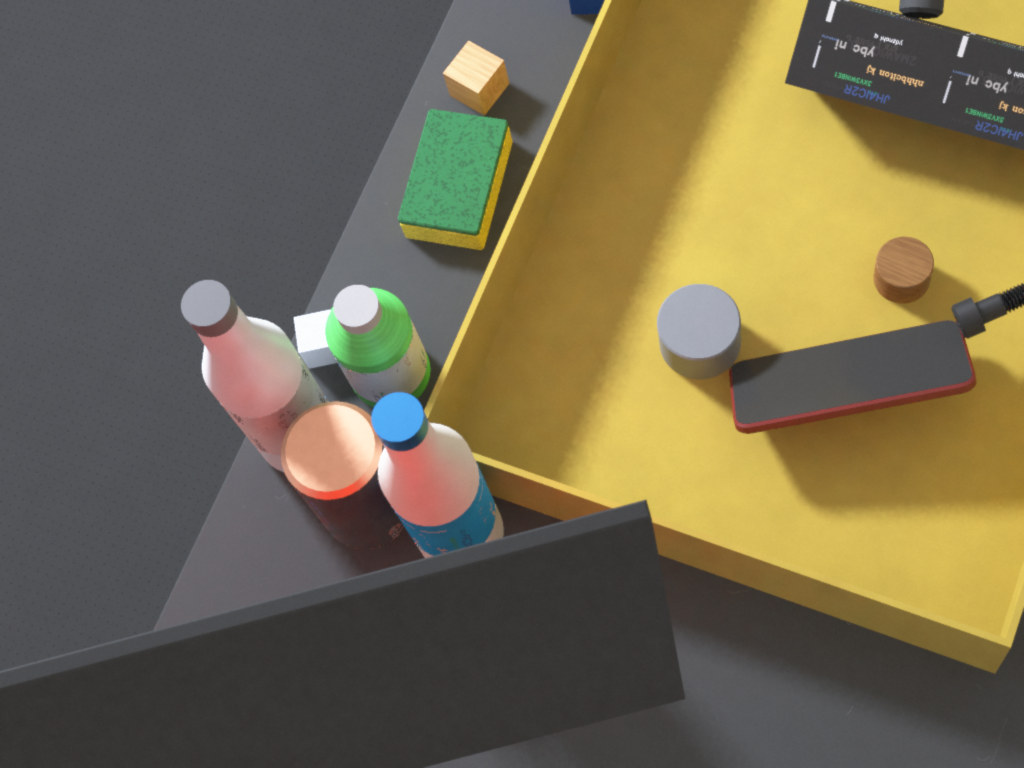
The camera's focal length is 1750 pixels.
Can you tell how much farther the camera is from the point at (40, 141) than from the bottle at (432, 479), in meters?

1.33 metres

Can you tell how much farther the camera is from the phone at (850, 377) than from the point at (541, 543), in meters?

0.49 metres

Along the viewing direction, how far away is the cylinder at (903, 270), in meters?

1.20 metres

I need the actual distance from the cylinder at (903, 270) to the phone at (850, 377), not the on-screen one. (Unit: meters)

0.09 metres

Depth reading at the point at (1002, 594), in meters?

1.14 metres

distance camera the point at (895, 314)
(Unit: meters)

1.22 metres

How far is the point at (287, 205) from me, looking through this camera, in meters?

2.29 metres

